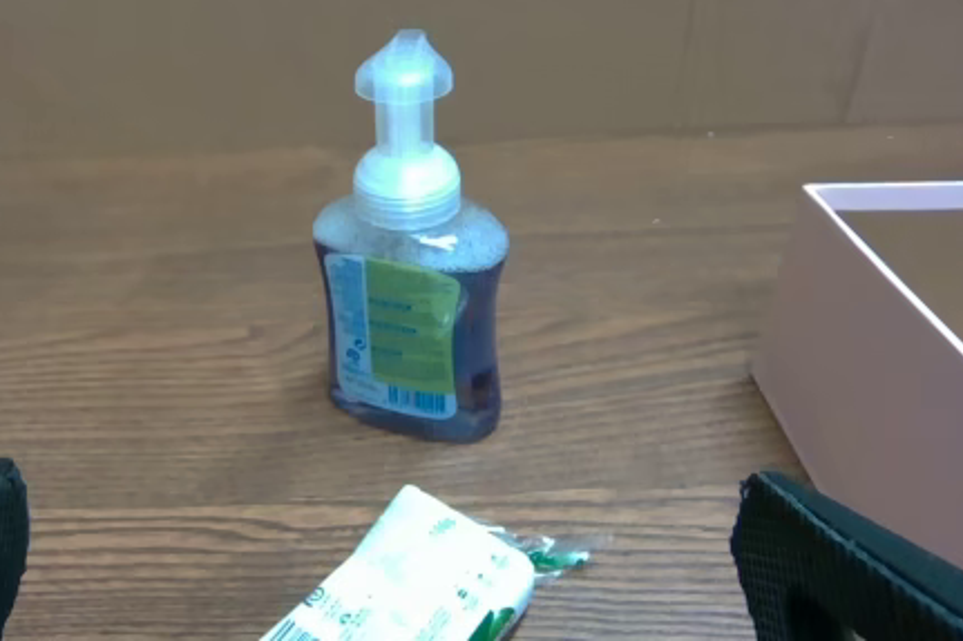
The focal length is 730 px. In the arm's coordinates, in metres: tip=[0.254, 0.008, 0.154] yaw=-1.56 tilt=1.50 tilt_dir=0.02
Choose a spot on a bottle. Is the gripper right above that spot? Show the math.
Bottle: pixel (412, 242)
Where the gripper would land: below the image
Gap right in the image ≈ 0.007 m
Gap up in the image ≈ 0.176 m
Image right, in the arm's axes = (cos(yaw), sin(yaw)) = (cos(-1.56), sin(-1.56)) = (0.011, -1.000)
Image up, in the arm's axes = (-sin(yaw), cos(yaw)) = (1.000, 0.011)
Move = gap right × image right + gap up × image up = 0.007 × (0.011, -1.000) + 0.176 × (1.000, 0.011) = (0.176, -0.005) m
Goal = tip + move = (0.254, 0.008) + (0.176, -0.005) = (0.430, 0.003) m
Distance to move = √(0.176² + (-0.005)²) = 0.176 m
Lined up (within 0.02 m)? 0.176 ≥ 0.02, so no
